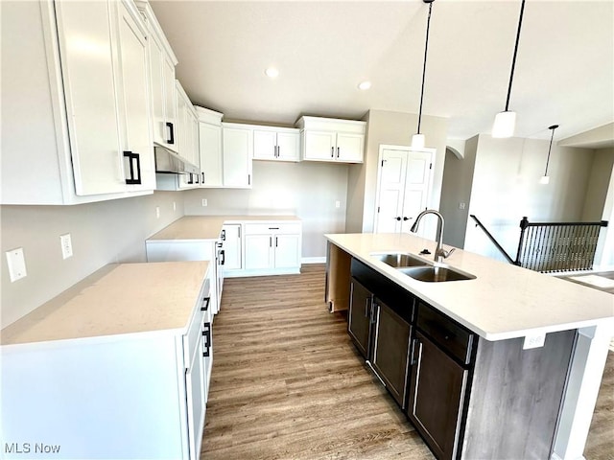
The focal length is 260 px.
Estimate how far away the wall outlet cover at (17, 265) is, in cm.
104.6
